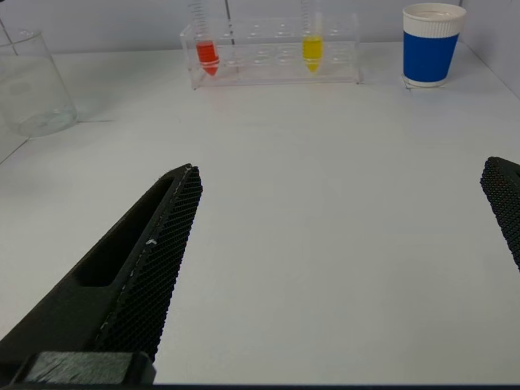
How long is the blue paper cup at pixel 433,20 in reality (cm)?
11cm

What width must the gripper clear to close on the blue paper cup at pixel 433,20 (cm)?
6cm

